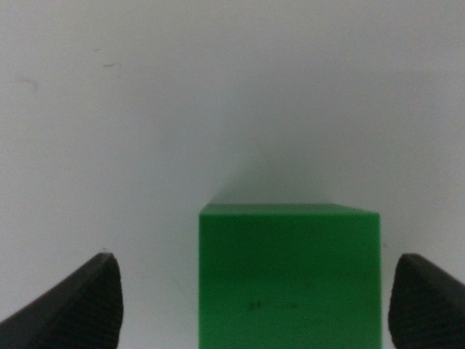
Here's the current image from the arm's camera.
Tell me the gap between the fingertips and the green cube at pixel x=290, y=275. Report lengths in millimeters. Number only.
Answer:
10
